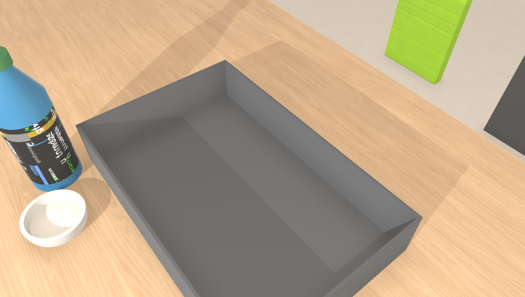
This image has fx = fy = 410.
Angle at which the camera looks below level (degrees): 47 degrees
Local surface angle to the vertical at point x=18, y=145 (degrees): 0 degrees
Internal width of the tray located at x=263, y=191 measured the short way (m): 0.22m
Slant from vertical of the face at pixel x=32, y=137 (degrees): 0 degrees
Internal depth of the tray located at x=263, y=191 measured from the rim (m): 0.06m
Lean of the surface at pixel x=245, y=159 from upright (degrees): 90 degrees
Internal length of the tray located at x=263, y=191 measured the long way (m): 0.35m
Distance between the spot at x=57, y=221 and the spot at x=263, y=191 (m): 0.25m
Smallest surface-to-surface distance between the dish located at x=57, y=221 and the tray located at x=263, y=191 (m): 0.03m
